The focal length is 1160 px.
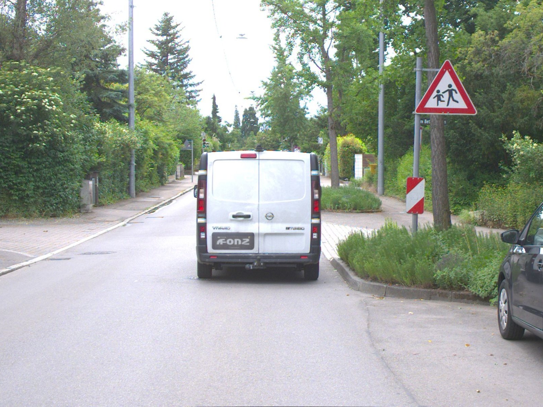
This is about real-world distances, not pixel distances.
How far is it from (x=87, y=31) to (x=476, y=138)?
13456mm

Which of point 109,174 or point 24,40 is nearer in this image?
point 24,40

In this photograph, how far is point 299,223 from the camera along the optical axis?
645 inches

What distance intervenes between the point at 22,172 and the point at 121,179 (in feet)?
45.6

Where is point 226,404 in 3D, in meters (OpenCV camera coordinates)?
(-0.30, 1.36, 7.91)

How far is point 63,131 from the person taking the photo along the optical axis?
35231 mm

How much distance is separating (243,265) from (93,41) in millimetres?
22120

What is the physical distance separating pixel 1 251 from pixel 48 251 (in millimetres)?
953

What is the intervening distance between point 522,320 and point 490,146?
28857 mm

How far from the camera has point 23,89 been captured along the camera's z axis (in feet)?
112

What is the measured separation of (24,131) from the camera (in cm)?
3471

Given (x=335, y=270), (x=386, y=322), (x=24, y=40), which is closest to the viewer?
(x=386, y=322)

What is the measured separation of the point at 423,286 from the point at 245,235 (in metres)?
2.73

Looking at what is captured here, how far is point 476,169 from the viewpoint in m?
40.8

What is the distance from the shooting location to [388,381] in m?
8.91

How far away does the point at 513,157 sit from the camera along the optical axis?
132 ft

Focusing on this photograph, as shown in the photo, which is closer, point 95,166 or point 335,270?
point 335,270

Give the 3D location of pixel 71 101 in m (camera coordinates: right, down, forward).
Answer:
(-6.01, -3.05, 34.86)

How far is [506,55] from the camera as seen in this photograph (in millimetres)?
39277

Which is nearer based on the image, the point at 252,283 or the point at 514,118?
the point at 252,283

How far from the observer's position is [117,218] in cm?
3717

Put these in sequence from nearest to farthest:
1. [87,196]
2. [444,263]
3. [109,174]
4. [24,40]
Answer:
[444,263]
[24,40]
[87,196]
[109,174]

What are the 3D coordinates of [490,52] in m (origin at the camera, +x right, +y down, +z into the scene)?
(7.62, -5.24, 40.40)
